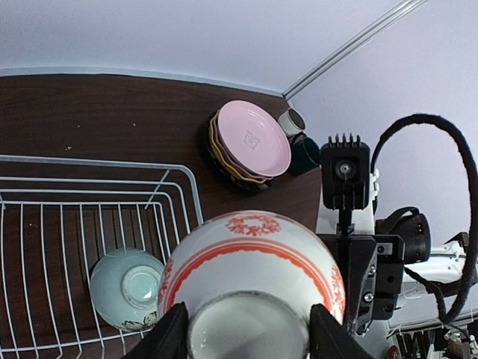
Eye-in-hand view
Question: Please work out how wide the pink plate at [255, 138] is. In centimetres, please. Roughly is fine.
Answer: About 20 centimetres, judging by the image.

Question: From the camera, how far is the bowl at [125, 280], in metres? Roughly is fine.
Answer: Roughly 0.25 metres.

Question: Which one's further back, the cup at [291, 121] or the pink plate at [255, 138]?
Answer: It would be the cup.

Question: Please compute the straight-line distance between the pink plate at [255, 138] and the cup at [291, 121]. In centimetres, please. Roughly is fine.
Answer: Close to 16 centimetres.

